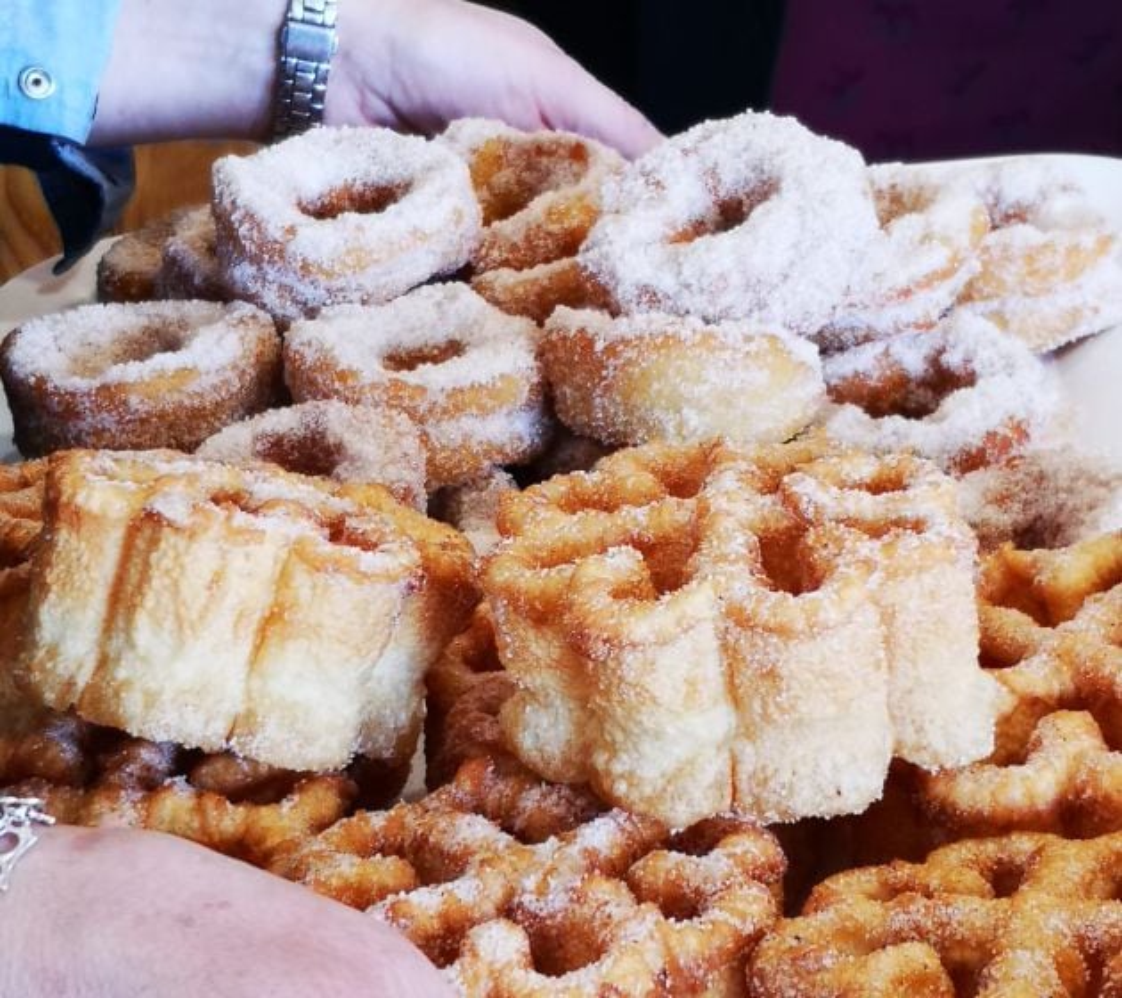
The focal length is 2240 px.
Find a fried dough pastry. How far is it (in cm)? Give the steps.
Location: (736, 629)
Edge pixels: (497, 622), (975, 633)
Size in pixels = √((975 − 497)² + (633 − 622)²) = 478 px
Physical size ≈ 7.7 cm
Depth = focal length × physical size ÷ size in pixels = 2240 × 7.7 ÷ 478 = 36.1 cm
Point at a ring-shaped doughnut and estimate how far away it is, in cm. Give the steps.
Location: (738, 223)
Edge pixels: (585, 245), (873, 209)
Size in pixels = √((873 − 585)² + (245 − 209)²) = 290 px
Physical size ≈ 6.0 cm
Depth = focal length × physical size ÷ size in pixels = 2240 × 6.0 ÷ 290 = 46.3 cm
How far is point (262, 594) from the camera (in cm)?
37.2
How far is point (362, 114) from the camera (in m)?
0.607
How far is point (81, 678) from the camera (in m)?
0.377
